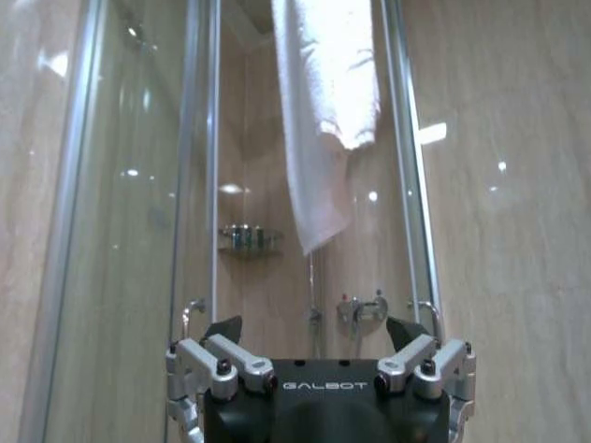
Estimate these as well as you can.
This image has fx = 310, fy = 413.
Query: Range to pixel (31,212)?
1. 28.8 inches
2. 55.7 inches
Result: 1
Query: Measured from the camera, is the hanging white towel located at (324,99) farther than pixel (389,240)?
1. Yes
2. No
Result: 2
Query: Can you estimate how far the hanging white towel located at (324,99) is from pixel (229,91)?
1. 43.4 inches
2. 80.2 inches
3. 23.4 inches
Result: 1
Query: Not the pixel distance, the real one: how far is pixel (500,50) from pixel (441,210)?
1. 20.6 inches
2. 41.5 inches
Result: 1
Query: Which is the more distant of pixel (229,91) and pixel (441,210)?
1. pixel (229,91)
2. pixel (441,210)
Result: 1
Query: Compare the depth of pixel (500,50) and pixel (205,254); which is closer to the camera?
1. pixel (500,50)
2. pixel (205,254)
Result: 2
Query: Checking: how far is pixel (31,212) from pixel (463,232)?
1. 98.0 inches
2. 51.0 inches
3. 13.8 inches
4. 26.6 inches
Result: 2
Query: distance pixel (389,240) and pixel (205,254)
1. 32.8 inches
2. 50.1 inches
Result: 1
